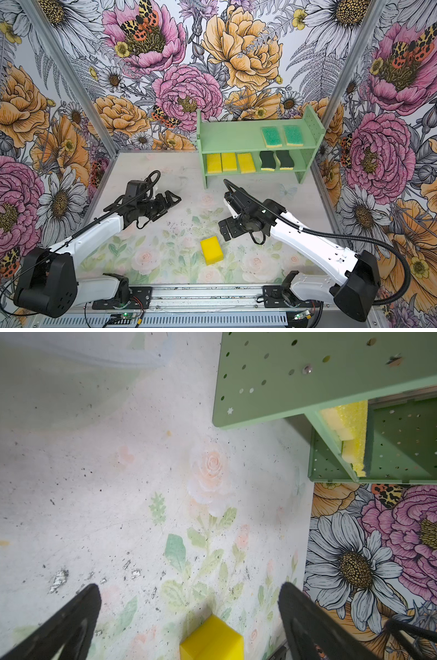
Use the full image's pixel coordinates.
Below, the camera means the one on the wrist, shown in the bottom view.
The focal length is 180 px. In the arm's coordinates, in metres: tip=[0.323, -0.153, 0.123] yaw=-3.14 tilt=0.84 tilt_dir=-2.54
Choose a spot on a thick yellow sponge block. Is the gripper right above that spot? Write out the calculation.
Thick yellow sponge block: pixel (212, 640)
Where the gripper would land: (109, 543)
Gap right in the picture ≈ 0.127 m
Gap up in the picture ≈ -0.147 m
Picture right, in the arm's axes = (cos(yaw), sin(yaw)) = (cos(-3.14), sin(-3.14)) = (-1.000, -0.002)
Picture up, in the arm's axes = (-sin(yaw), cos(yaw)) = (0.002, -1.000)
Move = gap right × picture right + gap up × picture up = 0.127 × (-1.000, -0.002) + (-0.147) × (0.002, -1.000) = (-0.127, 0.147) m
New position = tip + move = (0.323, -0.153) + (-0.127, 0.147) = (0.196, -0.006) m
Length of the move = √((-0.127)² + 0.147²) = 0.194 m
Lined up (within 0.02 m)? 0.194 ≥ 0.02, so no
